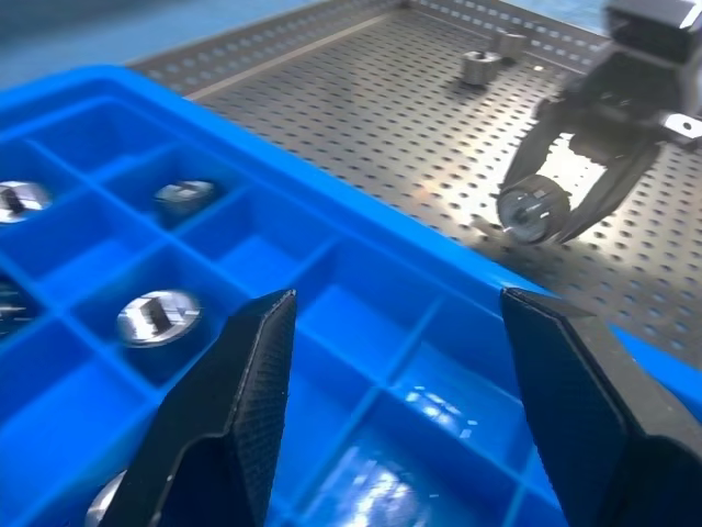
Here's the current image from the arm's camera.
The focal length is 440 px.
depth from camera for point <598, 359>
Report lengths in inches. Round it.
3 in
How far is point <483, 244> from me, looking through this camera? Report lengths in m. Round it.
0.28 m
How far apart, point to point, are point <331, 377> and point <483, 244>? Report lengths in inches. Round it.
6 in
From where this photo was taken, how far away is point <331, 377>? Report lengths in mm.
171 mm
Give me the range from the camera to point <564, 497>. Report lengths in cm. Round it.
7 cm
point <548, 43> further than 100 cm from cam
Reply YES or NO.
NO
